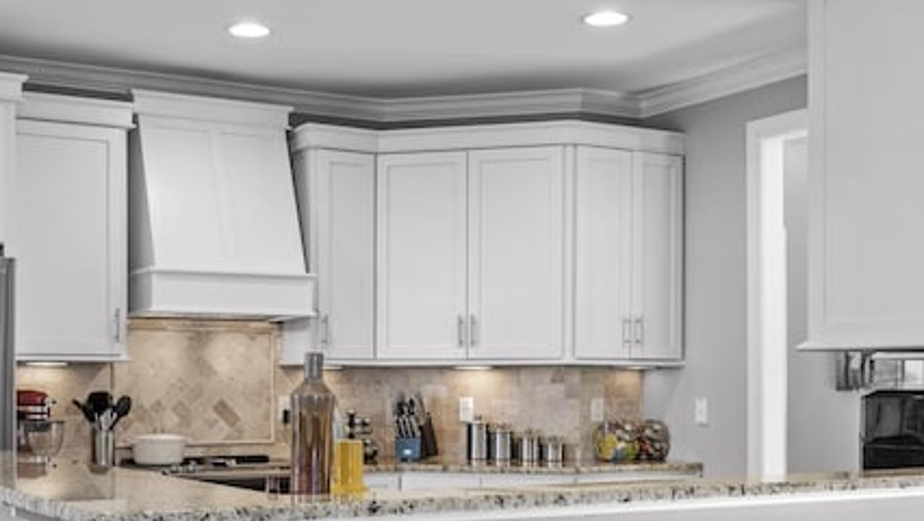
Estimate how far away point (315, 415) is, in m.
2.377
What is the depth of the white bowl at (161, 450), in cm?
548.4
